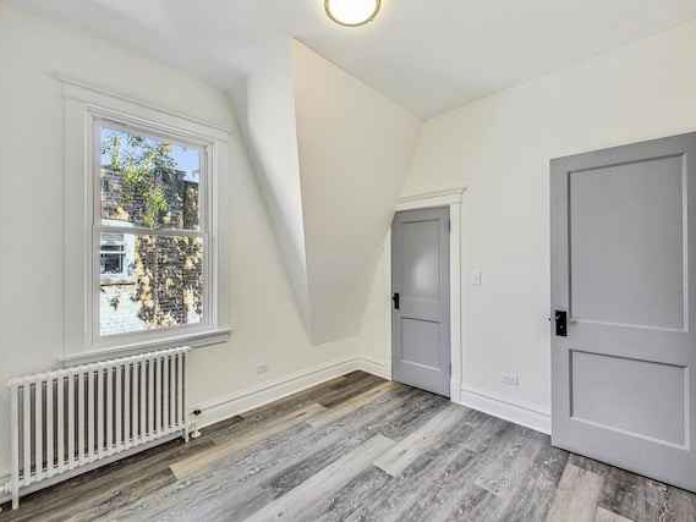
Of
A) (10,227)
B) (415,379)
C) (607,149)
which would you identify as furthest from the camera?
(415,379)

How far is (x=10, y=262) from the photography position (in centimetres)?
172

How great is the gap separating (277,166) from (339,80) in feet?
2.56

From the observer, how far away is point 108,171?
2085mm

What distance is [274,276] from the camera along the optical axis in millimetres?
2960

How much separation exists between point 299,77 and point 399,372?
9.41 ft

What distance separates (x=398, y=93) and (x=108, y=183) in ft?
7.40

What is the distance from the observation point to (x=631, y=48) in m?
2.05

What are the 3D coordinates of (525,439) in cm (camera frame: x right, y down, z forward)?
(130, 131, 233)

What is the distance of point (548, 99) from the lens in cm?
238

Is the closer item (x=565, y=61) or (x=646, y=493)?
(x=646, y=493)

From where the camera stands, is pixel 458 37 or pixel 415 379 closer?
pixel 458 37

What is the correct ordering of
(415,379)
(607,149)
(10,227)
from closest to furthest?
(10,227), (607,149), (415,379)

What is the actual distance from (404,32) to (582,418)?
2.76 m

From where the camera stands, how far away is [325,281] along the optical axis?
3076mm

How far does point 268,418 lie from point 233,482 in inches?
29.7

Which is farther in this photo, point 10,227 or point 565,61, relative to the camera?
point 565,61

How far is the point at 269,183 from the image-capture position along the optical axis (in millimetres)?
2667

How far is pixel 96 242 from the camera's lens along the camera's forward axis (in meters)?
2.01

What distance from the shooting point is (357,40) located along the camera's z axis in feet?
6.57

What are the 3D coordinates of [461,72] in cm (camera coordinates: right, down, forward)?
(84, -140, 236)

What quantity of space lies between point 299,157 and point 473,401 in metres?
2.52

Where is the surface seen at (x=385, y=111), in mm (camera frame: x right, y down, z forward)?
(325, -1290, 2737)
